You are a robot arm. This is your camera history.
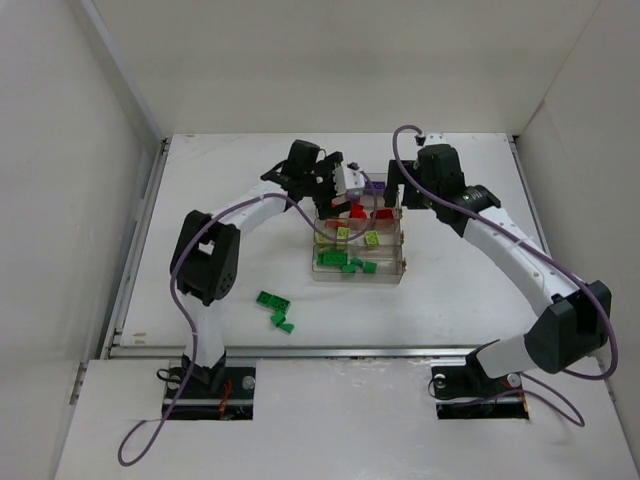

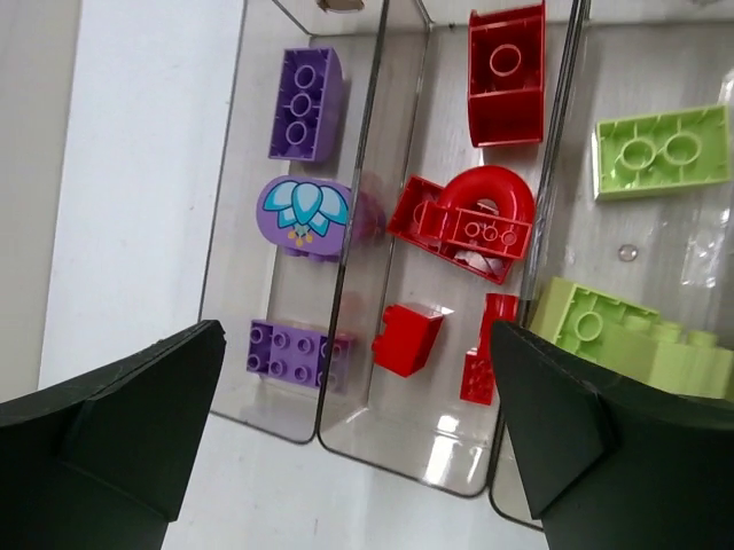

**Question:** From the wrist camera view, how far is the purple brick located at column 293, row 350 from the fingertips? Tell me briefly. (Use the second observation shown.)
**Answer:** Something like 4.6 inches.

